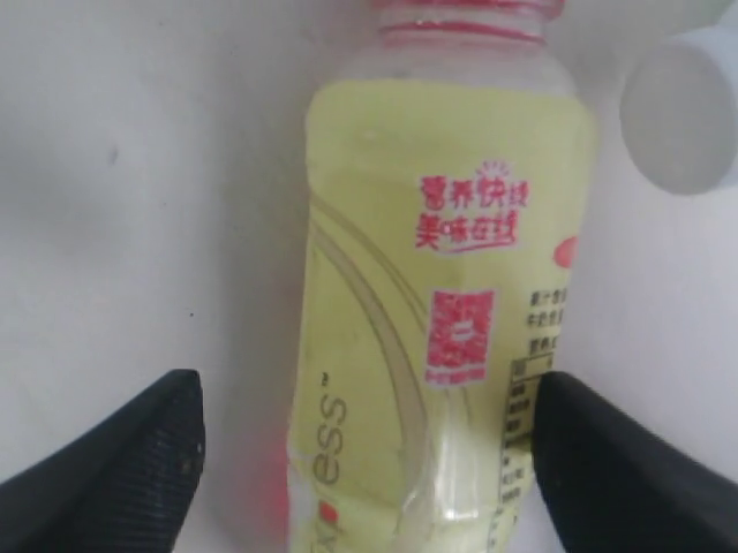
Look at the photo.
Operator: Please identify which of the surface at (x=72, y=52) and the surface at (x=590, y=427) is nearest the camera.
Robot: the surface at (x=590, y=427)
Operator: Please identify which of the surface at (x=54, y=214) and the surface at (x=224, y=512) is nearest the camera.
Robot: the surface at (x=54, y=214)
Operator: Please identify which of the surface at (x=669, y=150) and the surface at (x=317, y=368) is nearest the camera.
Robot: the surface at (x=317, y=368)
